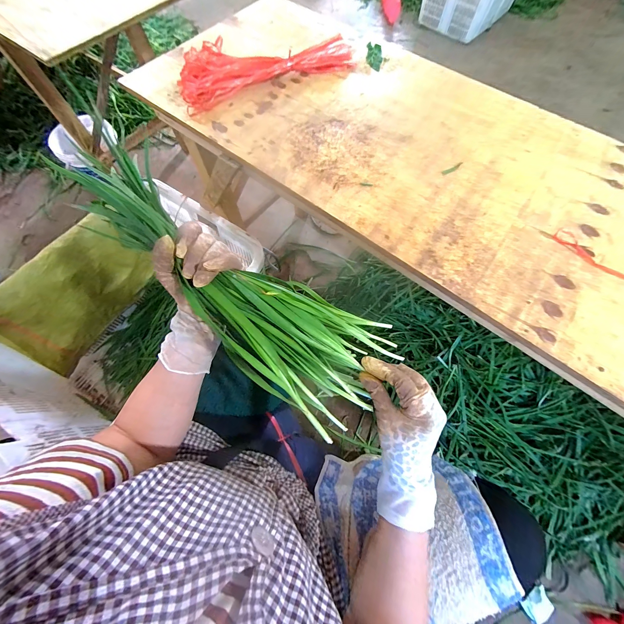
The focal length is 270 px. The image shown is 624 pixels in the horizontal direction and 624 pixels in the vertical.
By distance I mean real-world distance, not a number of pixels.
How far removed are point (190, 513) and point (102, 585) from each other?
7.2 cm

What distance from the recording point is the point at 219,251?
290mm

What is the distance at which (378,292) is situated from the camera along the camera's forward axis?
3.135 ft

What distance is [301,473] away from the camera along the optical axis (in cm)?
52.8

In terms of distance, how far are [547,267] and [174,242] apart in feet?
1.595

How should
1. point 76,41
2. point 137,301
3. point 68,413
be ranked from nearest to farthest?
point 76,41, point 68,413, point 137,301

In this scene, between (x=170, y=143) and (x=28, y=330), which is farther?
(x=170, y=143)

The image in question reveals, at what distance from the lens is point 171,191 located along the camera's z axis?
720mm

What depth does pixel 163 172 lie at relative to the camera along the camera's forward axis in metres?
1.248

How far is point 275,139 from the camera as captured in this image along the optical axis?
461mm

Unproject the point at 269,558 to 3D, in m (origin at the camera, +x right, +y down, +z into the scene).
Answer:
(-0.039, 0.225, 0.242)

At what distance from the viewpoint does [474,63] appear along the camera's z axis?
5.464ft

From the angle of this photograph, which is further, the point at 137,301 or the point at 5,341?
the point at 137,301

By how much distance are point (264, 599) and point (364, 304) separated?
0.824 m

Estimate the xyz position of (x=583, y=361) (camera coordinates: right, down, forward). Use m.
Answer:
(0.335, 0.061, 0.328)

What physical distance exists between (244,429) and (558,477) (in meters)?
0.871

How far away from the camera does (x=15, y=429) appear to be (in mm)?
597

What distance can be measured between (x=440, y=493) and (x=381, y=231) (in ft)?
1.297

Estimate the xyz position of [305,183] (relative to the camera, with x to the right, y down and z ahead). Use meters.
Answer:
(-0.011, -0.207, 0.427)

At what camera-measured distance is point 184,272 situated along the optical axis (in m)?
0.284

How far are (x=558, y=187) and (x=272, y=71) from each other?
549 millimetres

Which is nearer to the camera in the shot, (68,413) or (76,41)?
(76,41)

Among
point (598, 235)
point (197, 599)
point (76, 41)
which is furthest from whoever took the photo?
point (76, 41)
